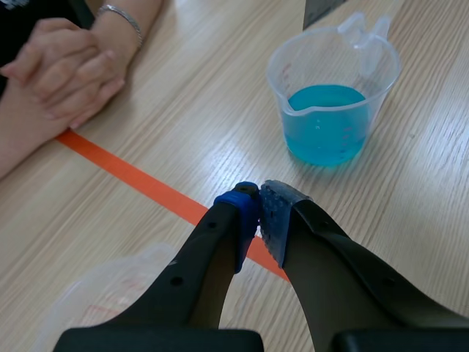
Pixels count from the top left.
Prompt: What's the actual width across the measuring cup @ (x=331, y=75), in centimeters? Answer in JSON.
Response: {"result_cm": 8.4}

